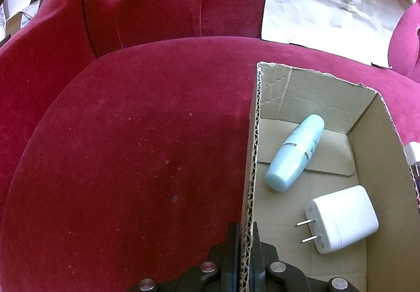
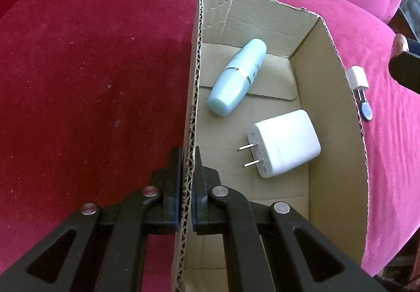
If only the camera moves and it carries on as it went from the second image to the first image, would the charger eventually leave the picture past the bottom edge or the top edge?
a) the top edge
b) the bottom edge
b
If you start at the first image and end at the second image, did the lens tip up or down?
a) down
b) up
a
